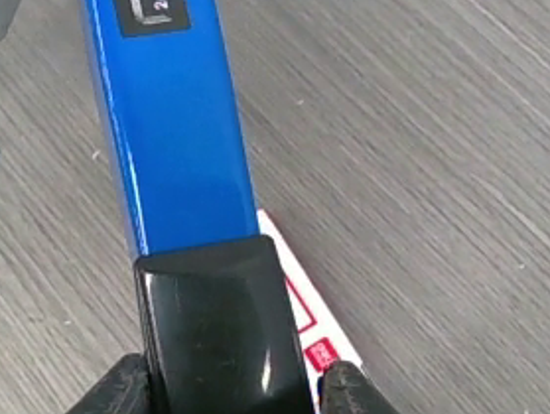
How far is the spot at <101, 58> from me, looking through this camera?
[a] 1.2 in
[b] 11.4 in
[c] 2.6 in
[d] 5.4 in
[d]
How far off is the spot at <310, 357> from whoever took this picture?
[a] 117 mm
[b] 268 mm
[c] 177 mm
[b]
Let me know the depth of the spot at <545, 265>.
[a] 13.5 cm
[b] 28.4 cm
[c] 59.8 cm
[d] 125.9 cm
[b]
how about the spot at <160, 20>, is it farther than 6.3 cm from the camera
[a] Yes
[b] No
[a]
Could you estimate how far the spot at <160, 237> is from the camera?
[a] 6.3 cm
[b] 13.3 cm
[b]
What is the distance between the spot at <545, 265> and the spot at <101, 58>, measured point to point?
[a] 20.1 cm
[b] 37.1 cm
[a]
